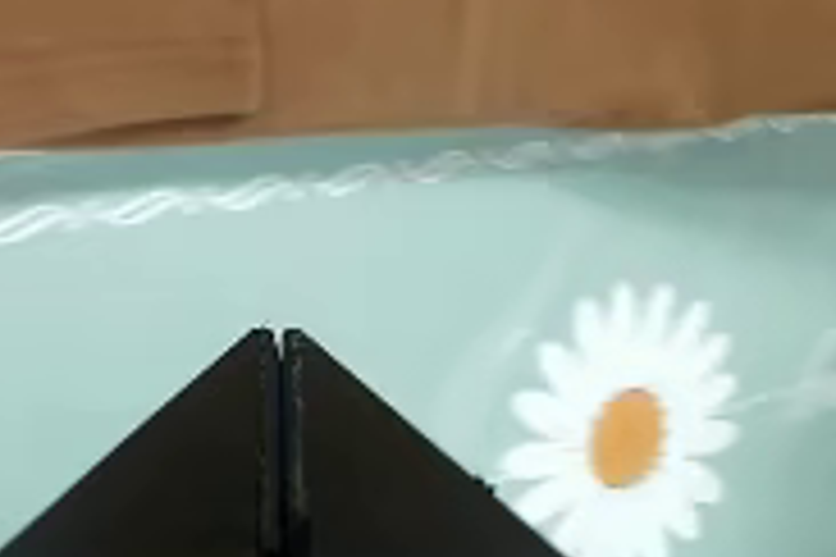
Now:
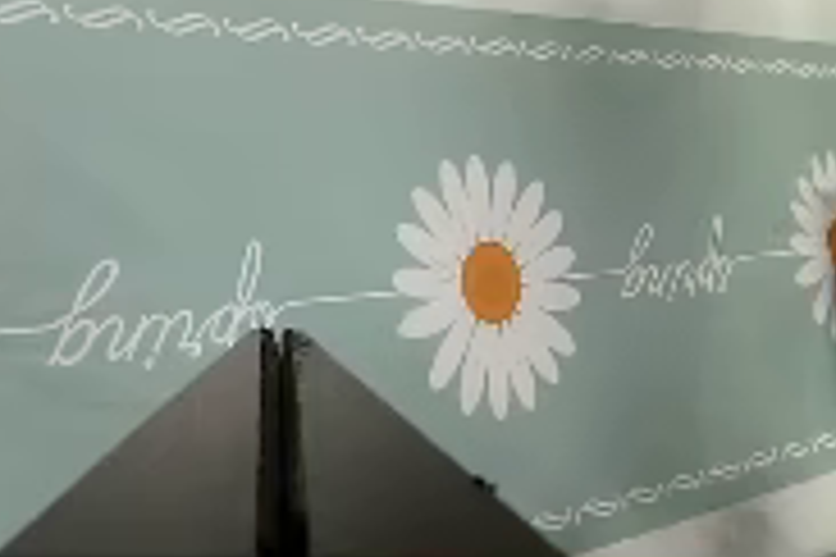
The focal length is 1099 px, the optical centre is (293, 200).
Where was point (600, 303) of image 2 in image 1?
[764, 437]
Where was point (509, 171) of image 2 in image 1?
[666, 294]
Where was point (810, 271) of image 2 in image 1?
out of view
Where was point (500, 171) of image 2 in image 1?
[654, 295]
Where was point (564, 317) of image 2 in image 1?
[715, 461]
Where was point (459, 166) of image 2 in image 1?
[601, 301]
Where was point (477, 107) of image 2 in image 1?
[632, 222]
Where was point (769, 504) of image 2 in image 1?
out of view
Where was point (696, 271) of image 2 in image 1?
out of view
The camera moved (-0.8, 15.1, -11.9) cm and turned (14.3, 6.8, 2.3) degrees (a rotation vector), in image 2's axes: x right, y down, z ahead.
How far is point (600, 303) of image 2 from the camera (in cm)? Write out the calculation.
Match in image 1: (764, 437)
Lens distortion: small
Without the rotation = (764, 437) rotated by (-14.3, -6.8, -2.3) degrees = (664, 711)
Disparity in y = 711 - 303 = 408 px
Pixels from centre = 711 - 200 = 511 px
Depth = (focal length · move down - pixels from centre · move ahead) / disparity = (1099 · 15.1 - 511 · (-11.9)) / 408 = (16594.9 - (-6080.9)) / 408 = 22675.8 / 408 = 55.6 cm
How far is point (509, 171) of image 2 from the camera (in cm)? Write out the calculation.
Match in image 1: (666, 294)
Lens distortion: small
Without the rotation = (666, 294) rotated by (-14.3, -6.8, -2.3) degrees = (549, 561)
Disparity in y = 561 - 171 = 390 px
Pixels from centre = 561 - 200 = 361 px
Depth = (focal length · move down - pixels from centre · move ahead) / disparity = (1099 · 15.1 - 361 · (-11.9)) / 390 = (16594.9 - (-4295.9)) / 390 = 20890.8 / 390 = 53.6 cm
